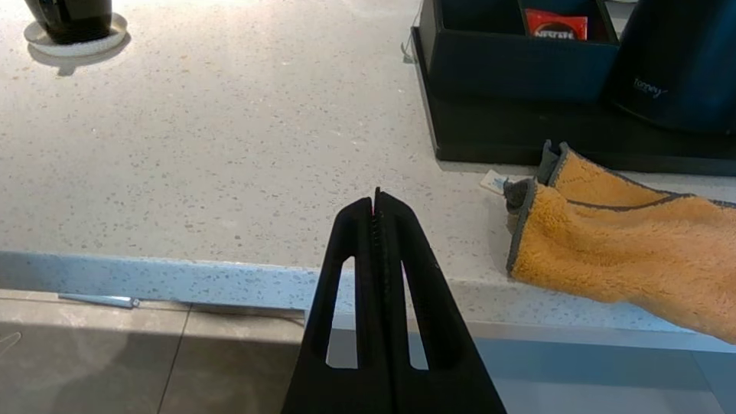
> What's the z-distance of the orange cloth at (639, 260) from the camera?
Around 30 centimeters.
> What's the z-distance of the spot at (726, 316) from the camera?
Around 29 centimeters.
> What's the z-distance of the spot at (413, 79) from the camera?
Around 47 centimeters.
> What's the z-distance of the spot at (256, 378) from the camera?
Around 109 centimeters.
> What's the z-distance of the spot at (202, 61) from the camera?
Around 47 centimeters.
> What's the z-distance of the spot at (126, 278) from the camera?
Around 29 centimeters.
